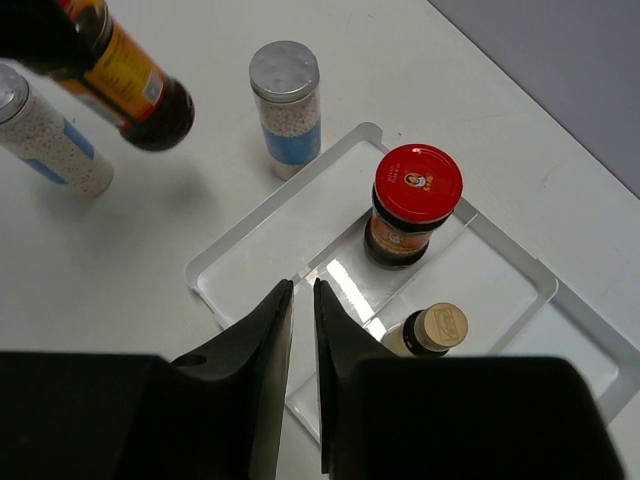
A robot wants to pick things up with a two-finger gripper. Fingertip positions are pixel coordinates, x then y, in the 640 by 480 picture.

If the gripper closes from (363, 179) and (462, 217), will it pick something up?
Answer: Yes

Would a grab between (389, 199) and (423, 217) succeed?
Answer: No

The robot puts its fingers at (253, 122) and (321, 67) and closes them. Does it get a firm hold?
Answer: Yes

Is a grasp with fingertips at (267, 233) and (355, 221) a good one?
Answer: No

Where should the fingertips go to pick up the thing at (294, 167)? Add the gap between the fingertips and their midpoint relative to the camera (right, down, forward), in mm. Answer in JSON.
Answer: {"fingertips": [[250, 109], [327, 96]], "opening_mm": 69, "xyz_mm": [-28, -127, 346]}

